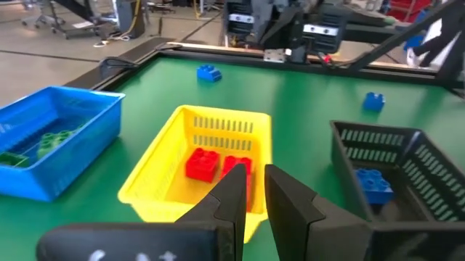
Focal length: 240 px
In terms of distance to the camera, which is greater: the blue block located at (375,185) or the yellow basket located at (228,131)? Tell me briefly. The yellow basket, by depth.
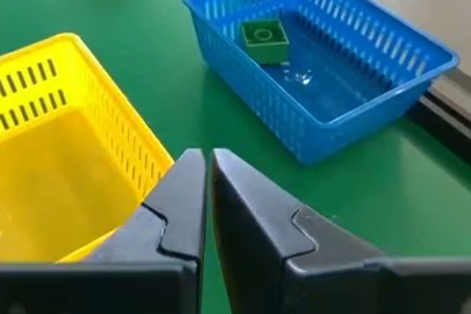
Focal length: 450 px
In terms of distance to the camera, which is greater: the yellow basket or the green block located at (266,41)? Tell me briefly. The green block, by depth.
